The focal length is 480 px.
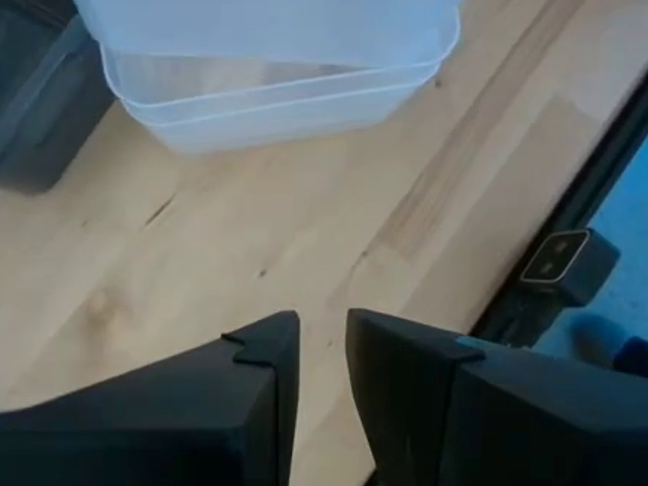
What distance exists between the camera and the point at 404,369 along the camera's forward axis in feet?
0.25

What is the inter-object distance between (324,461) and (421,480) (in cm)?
29.5

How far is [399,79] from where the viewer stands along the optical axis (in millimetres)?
300

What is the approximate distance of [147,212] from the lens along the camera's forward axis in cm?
33.8

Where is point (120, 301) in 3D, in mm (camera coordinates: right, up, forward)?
(-145, -42, 329)

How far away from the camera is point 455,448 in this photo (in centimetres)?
6.4

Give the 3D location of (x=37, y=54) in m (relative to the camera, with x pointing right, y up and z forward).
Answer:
(-0.207, 0.137, 0.327)

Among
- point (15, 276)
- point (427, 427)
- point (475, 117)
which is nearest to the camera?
point (427, 427)

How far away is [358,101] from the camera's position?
1.020ft

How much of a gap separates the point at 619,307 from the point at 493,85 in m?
1.01

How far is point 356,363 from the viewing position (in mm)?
97

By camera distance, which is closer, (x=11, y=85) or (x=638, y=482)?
(x=638, y=482)

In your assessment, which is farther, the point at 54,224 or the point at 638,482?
the point at 54,224

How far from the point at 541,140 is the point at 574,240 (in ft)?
0.31

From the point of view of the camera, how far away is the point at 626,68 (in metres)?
0.41

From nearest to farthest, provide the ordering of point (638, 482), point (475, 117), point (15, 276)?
point (638, 482)
point (15, 276)
point (475, 117)

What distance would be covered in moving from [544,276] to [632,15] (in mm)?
238

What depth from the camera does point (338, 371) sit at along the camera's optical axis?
35.1 cm

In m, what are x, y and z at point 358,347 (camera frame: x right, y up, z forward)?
(0.006, -0.021, 0.095)

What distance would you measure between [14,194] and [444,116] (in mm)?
325

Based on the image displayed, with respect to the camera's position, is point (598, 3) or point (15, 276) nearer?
point (15, 276)

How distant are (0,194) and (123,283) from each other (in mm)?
110

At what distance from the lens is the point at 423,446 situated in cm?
7.2
